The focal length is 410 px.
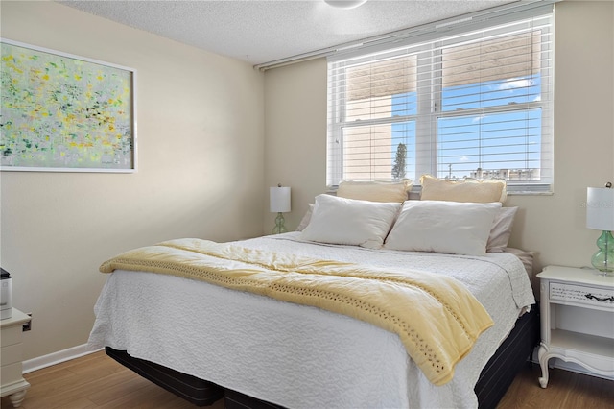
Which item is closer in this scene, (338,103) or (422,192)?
(422,192)

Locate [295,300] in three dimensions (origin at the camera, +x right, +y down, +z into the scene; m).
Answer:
(-0.04, 0.35, 1.49)

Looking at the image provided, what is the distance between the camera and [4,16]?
2.46 meters

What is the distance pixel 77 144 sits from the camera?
2.78 meters

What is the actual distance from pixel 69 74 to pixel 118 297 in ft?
5.20

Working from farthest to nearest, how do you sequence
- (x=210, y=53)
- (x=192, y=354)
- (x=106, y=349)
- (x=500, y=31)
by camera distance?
(x=210, y=53)
(x=500, y=31)
(x=106, y=349)
(x=192, y=354)

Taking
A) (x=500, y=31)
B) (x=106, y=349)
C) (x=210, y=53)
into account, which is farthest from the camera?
(x=210, y=53)

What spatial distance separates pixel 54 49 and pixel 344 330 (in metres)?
2.63

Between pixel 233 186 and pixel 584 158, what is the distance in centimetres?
281

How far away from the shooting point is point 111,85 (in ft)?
9.70

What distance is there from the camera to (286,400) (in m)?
1.50

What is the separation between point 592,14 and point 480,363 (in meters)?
2.28

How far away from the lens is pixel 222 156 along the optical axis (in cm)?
381

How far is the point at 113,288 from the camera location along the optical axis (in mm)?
2201

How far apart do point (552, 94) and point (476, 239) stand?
114cm

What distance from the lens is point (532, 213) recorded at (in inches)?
107

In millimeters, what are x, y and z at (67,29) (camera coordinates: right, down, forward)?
(-1605, -1174, 2734)

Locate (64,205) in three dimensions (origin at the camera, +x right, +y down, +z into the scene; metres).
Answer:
(-1.63, 0.01, 2.74)

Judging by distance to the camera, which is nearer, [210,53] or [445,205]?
[445,205]

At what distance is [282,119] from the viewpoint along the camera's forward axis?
4066 millimetres

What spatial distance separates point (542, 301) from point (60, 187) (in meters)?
3.09

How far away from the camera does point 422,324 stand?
1.25m

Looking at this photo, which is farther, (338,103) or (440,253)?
(338,103)
